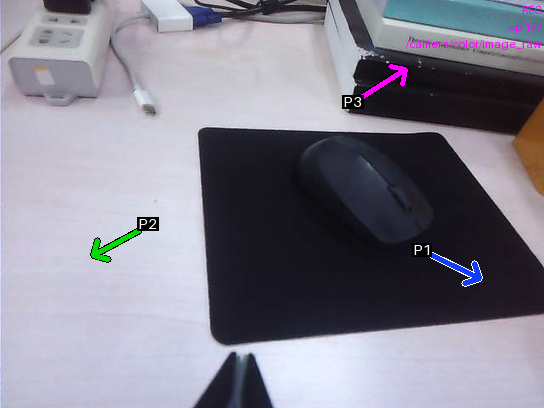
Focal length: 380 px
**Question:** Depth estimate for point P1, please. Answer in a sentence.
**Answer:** The scene depth at point P1 is 241 millimetres.

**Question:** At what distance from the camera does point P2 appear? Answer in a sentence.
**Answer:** The z-distance from the camera to point P2 is 212 millimetres.

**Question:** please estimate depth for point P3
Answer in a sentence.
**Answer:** From the viewpoint of this photo, point P3 is 346 millimetres away.

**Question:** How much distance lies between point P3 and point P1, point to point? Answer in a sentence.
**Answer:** Measured in 3D, the distance from point P3 to point P1 is 198 millimetres.

